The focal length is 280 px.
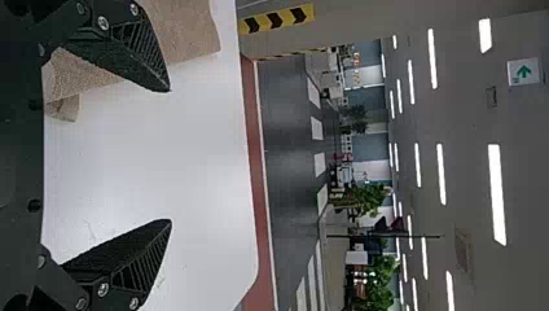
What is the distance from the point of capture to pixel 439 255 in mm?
6310

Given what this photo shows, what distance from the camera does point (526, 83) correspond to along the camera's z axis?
8.162 feet

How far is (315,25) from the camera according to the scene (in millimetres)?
2281

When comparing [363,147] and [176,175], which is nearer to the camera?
[176,175]

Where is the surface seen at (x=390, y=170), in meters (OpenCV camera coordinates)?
(4.956, 0.715, 12.460)

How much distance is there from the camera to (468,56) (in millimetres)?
4056

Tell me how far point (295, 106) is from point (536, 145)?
11.232 feet

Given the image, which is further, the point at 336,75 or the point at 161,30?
the point at 336,75

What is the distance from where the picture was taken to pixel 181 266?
390mm

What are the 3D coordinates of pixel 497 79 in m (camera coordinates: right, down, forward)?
(2.577, -0.877, 3.275)

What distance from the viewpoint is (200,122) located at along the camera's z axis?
1.530 ft

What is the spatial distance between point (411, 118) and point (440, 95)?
10.650 feet

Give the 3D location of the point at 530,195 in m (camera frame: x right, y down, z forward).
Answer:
(2.557, 0.414, 2.834)

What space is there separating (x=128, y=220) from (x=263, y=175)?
9.466ft

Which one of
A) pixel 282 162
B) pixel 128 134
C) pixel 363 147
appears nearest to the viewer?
pixel 128 134

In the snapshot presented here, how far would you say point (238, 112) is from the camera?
0.615 meters

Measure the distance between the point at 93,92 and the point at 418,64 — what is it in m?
8.160

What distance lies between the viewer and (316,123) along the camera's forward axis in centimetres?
740.7

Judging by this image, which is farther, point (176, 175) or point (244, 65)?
point (244, 65)

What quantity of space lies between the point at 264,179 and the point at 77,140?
117.81 inches

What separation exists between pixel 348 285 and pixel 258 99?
9.294 m

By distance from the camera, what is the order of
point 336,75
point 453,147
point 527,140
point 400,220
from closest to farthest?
1. point 527,140
2. point 453,147
3. point 400,220
4. point 336,75

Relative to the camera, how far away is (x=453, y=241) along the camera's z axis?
17.530 ft
